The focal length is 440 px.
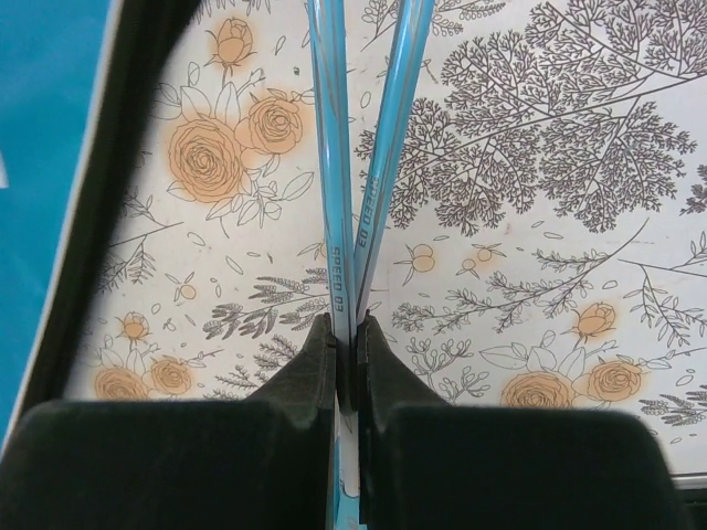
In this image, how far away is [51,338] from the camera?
0.269 meters

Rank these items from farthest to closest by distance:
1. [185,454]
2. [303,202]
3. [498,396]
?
[498,396] → [303,202] → [185,454]

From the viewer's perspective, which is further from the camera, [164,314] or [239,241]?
[164,314]

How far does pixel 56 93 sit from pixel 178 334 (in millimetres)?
139

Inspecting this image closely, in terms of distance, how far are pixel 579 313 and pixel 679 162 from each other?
0.265 feet

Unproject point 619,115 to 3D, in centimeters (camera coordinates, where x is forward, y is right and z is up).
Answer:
(18.3, 11.3, 6.6)

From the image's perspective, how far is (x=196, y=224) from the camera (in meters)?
0.231

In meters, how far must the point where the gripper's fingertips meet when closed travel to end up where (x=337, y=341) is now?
0.030

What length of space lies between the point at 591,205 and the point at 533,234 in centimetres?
2.8

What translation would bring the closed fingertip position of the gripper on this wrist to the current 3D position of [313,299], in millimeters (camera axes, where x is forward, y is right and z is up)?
(89, -21, 3)

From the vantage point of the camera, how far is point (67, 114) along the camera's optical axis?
0.205 meters

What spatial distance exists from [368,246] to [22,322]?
25.7 centimetres

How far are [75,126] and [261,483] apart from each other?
9.06 inches

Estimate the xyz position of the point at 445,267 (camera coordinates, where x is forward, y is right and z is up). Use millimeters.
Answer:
(221, 47, 1)

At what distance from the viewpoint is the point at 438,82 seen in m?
0.189

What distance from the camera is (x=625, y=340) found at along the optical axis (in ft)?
0.725

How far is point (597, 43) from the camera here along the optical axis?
0.175 m

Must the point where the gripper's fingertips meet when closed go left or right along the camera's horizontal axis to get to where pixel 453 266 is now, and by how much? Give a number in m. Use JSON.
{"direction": "right", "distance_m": 0.052}

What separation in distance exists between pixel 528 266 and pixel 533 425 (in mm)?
195

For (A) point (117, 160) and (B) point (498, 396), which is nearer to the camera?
(A) point (117, 160)

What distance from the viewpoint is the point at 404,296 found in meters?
0.230

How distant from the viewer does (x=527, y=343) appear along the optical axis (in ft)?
0.755

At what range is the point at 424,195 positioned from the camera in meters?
0.208

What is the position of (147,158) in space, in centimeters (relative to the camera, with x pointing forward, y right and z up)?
(22.1, -10.6, 5.7)

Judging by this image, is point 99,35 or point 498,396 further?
point 498,396

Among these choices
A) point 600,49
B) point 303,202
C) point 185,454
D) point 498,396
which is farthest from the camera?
point 498,396

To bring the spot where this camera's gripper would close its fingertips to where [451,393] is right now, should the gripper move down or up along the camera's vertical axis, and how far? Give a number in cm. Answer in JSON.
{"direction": "down", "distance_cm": 5.2}
